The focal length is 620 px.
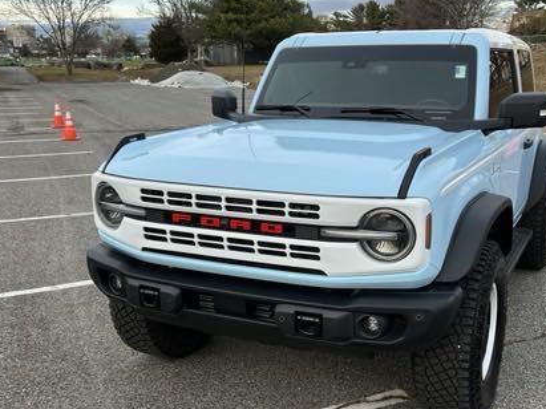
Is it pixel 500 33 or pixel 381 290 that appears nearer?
pixel 381 290

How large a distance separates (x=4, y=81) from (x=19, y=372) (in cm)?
4029

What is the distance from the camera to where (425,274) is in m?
2.37

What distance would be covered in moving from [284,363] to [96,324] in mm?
1377

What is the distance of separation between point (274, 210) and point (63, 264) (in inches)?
133

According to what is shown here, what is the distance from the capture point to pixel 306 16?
2225 inches

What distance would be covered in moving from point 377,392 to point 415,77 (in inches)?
74.2

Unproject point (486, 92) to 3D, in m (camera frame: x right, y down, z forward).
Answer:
(1.28, -0.67, 3.59)

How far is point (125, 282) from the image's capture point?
2892mm

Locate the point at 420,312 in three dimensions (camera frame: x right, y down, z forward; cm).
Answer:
(57, 42, 235)

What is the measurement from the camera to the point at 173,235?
2.78m

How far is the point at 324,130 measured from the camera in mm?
3305

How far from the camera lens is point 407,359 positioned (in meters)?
3.48

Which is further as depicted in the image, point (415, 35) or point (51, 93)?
point (51, 93)

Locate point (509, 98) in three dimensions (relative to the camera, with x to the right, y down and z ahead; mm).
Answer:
(1231, -551, 3112)

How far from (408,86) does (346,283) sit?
1734mm

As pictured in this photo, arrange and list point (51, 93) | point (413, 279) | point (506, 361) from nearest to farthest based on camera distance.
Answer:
point (413, 279)
point (506, 361)
point (51, 93)

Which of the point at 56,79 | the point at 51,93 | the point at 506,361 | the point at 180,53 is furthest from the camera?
the point at 180,53

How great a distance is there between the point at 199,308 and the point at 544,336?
226cm

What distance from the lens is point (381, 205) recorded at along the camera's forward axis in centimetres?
231

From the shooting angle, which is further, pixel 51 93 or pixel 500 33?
pixel 51 93

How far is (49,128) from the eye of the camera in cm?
1579

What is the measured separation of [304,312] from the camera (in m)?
2.45
